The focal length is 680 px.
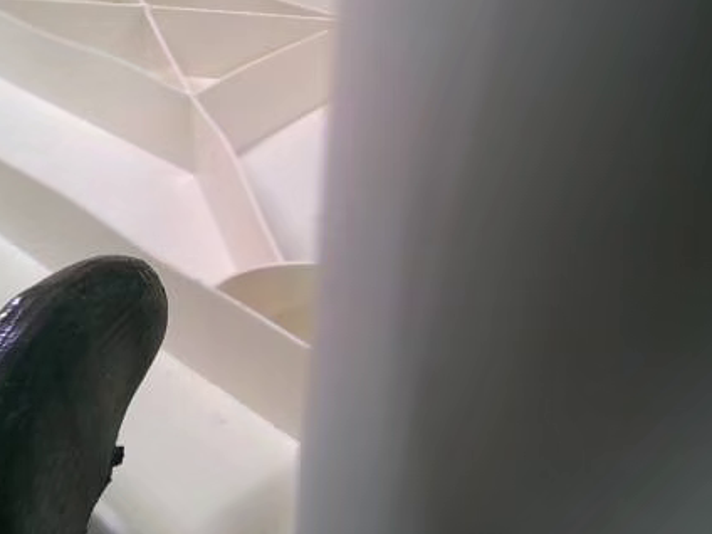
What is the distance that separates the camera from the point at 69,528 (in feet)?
0.241

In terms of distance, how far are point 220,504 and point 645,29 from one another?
100mm

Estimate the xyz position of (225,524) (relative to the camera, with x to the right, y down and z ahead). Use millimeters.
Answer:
(-21, 42, 113)

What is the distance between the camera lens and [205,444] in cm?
12.6

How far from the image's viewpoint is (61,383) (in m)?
0.069

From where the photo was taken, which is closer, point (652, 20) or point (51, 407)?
point (652, 20)

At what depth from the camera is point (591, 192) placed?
0.046 m

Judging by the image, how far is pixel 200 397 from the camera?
0.443 feet

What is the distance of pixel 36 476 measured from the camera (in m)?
0.064

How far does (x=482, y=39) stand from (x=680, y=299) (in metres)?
0.022

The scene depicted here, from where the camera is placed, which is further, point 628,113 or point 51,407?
point 51,407

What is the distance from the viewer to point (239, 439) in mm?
129

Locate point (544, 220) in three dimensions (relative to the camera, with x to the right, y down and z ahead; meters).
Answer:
(0.013, -0.003, 0.048)

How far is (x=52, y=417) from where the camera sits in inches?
2.63

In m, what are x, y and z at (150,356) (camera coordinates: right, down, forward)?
(-0.029, 0.013, 0.096)

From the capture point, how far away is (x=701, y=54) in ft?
0.135
